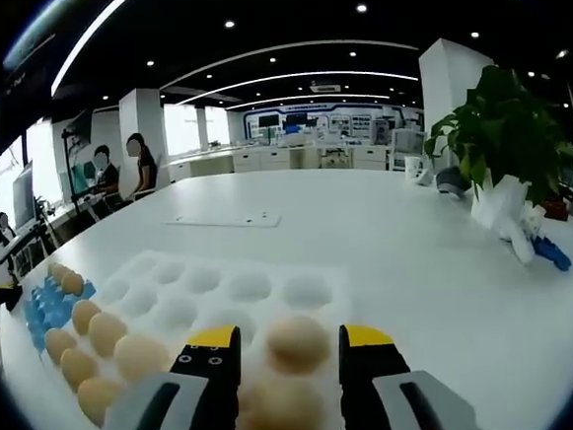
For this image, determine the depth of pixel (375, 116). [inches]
234.0 inches
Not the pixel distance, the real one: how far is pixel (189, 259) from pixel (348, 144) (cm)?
264.3 centimetres
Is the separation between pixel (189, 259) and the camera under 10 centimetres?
no
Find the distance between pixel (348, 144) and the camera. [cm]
251.7 centimetres
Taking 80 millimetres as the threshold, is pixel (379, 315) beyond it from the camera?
yes
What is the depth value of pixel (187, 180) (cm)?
101.8 centimetres
